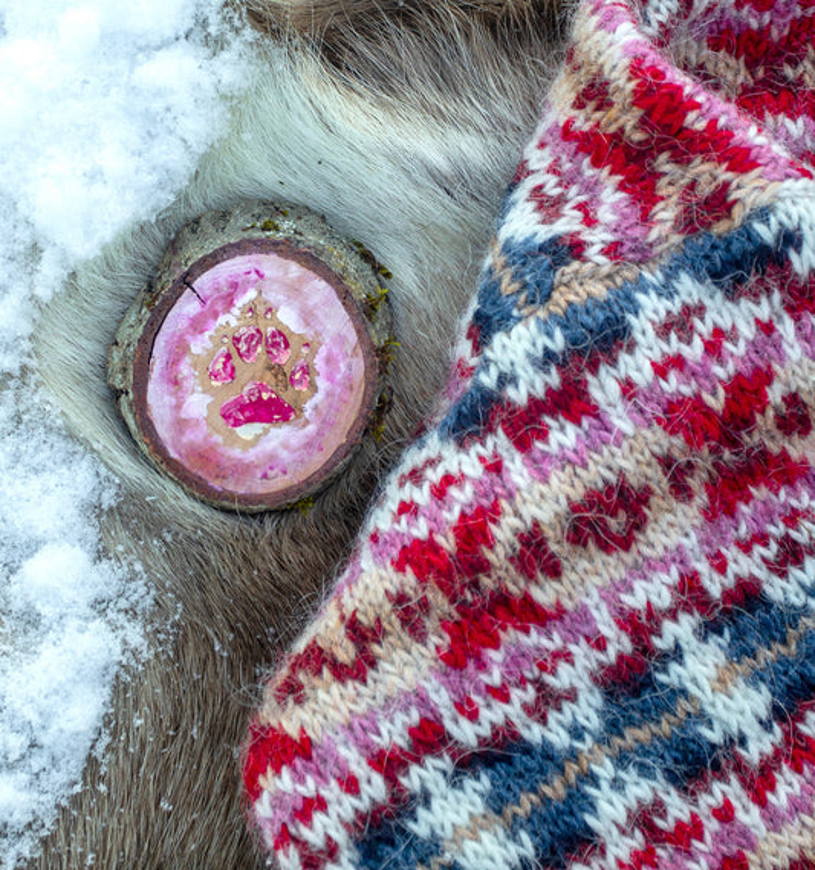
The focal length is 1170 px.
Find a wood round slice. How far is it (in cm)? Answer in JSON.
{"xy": [253, 355], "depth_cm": 24.4}
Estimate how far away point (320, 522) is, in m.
0.260
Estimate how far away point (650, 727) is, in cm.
22.7
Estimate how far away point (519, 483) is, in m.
0.227
